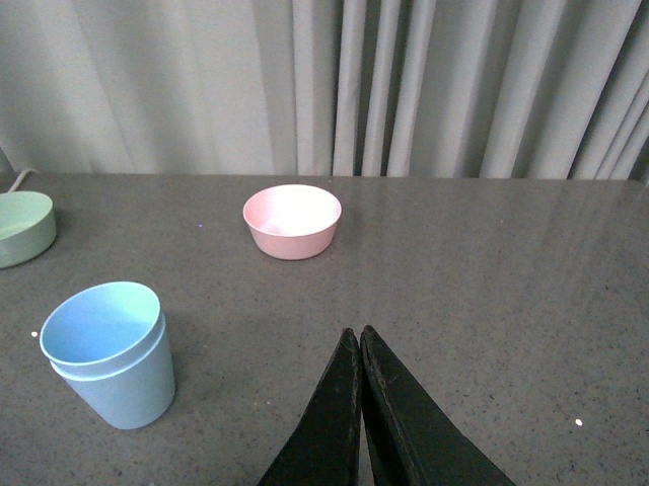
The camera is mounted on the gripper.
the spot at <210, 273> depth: 464 mm
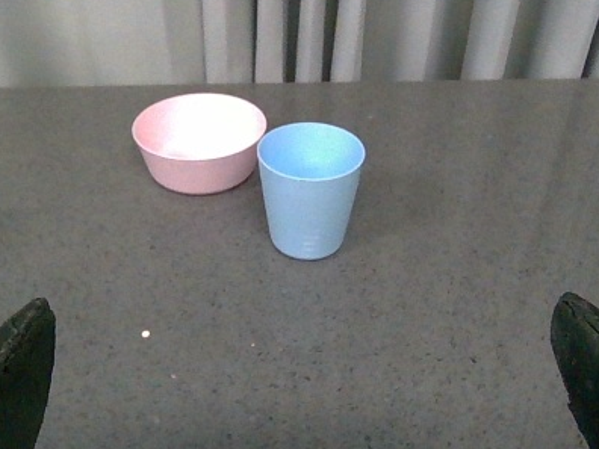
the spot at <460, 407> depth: 363 mm
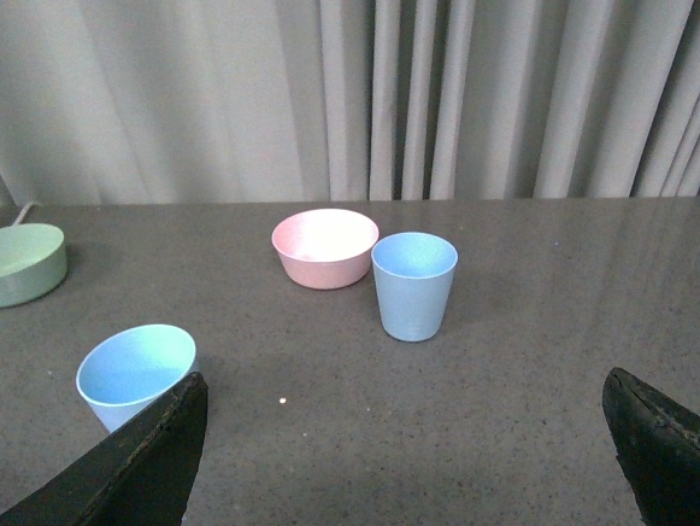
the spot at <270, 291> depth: 529 mm
